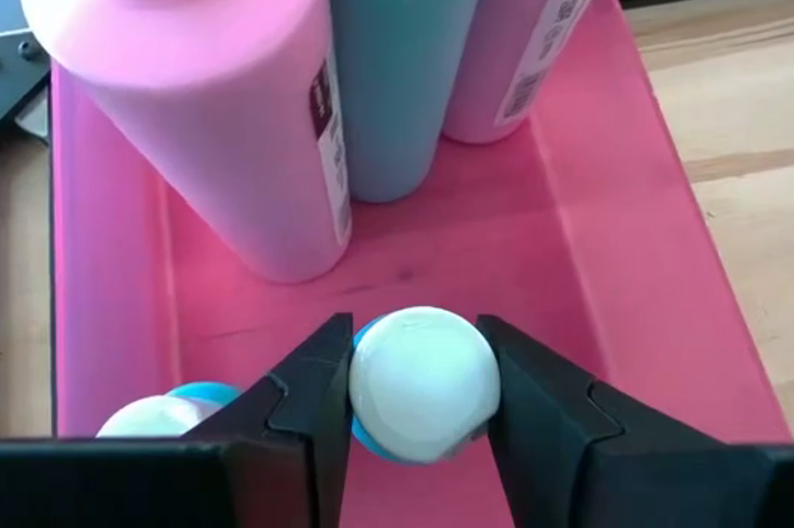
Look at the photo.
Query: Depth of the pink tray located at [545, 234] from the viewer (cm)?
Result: Roughly 20.6 cm.
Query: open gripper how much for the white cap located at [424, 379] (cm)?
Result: The white cap located at [424, 379]: about 2.7 cm.
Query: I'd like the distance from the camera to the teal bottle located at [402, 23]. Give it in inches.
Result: Close to 4.1 in.
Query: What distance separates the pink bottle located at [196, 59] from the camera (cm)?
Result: Close to 7.1 cm.
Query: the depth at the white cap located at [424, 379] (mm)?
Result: The depth is 87 mm.
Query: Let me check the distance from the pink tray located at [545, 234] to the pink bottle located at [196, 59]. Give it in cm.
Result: About 16.8 cm apart.
